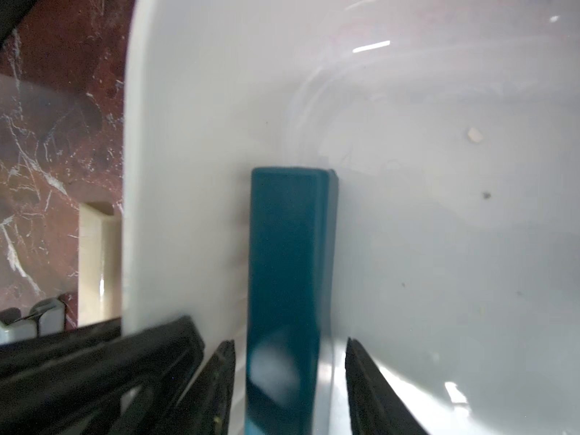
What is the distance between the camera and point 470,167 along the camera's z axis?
0.277 ft

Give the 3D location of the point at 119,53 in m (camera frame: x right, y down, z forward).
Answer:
(-0.110, -0.099, 0.155)

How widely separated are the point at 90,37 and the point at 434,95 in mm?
218

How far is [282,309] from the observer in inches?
3.16

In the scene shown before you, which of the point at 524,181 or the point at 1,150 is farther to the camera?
the point at 1,150

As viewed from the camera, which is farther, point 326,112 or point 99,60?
point 99,60

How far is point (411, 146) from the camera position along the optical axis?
0.298 feet

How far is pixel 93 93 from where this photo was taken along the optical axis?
17.0 cm

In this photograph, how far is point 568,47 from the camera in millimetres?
72

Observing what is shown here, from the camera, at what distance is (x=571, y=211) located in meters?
0.075

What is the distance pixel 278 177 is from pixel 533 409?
0.112 m

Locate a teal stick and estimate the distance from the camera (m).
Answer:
(288,244), 0.078 m

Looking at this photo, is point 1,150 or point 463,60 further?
point 1,150

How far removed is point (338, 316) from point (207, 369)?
0.185 ft

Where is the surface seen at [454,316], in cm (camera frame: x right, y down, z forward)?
(6.0, 3.4, 9.0)

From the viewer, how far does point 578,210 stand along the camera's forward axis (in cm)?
7.5

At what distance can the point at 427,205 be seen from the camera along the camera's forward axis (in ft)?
0.297
